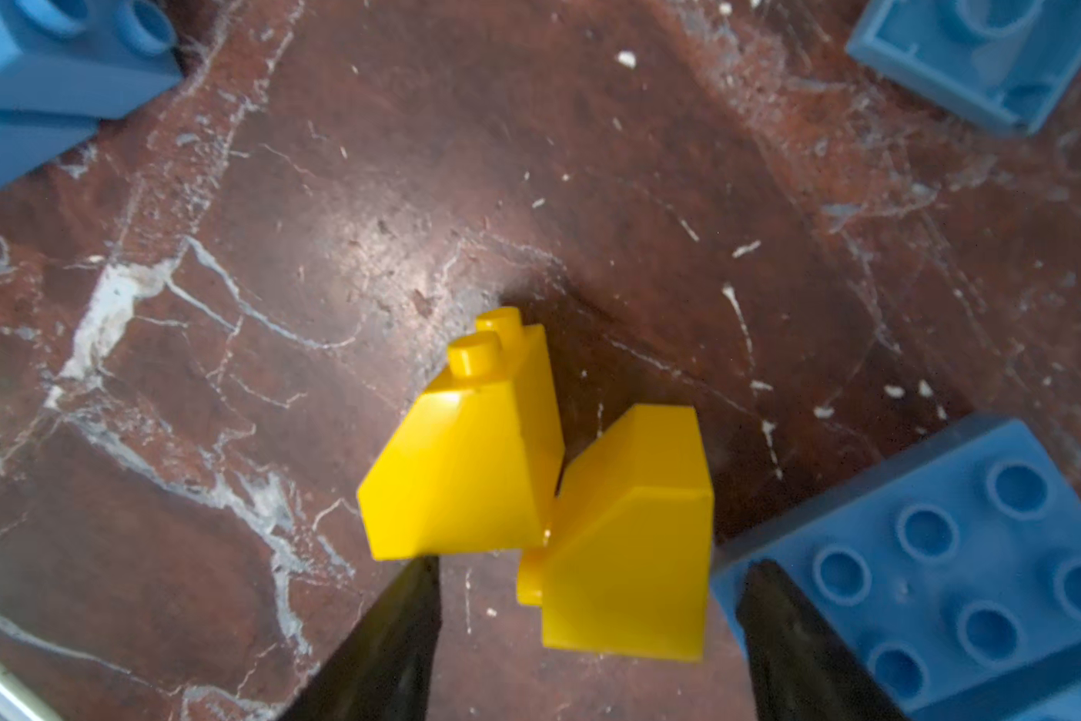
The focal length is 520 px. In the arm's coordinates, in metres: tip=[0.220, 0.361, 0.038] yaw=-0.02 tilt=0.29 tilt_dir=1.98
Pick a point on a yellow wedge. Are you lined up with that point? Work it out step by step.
Yellow wedge: pixel (634, 541)
Where the gripper would land: (578, 583)
Offset right in the image ≈ 0.010 m
Offset up in the image ≈ 0.012 m
Image right, in the arm's axes = (cos(yaw), sin(yaw)) = (cos(-0.02), sin(-0.02)) = (1.000, -0.020)
Image up, in the arm's axes = (-sin(yaw), cos(yaw)) = (0.020, 1.000)
Move = offset right × image right + offset up × image up = 0.010 × (1.000, -0.020) + 0.012 × (0.020, 1.000) = (0.010, 0.012) m
Goal = tip + move = (0.220, 0.361) + (0.010, 0.012) = (0.230, 0.373) m
Length of the move = √(0.010² + 0.012²) = 0.016 m
Lined up (within 0.02 m)? 0.016 < 0.02, so yes
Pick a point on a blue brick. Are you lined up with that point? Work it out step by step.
Blue brick: pixel (968, 580)
Where the gripper would land: (578, 583)
Offset right in the image ≈ 0.072 m
Offset up in the image ≈ -0.002 m
Image right, in the arm's axes = (cos(yaw), sin(yaw)) = (cos(-0.02), sin(-0.02)) = (1.000, -0.020)
Image up, in the arm's axes = (-sin(yaw), cos(yaw)) = (0.020, 1.000)
Move = offset right × image right + offset up × image up = 0.072 × (1.000, -0.020) + (-0.002) × (0.020, 1.000) = (0.072, -0.003) m
Goal = tip + move = (0.220, 0.361) + (0.072, -0.003) = (0.292, 0.358) m
Length of the move = √(0.072² + (-0.003)²) = 0.072 m
Lined up (within 0.02 m)? 0.072 ≥ 0.02, so no
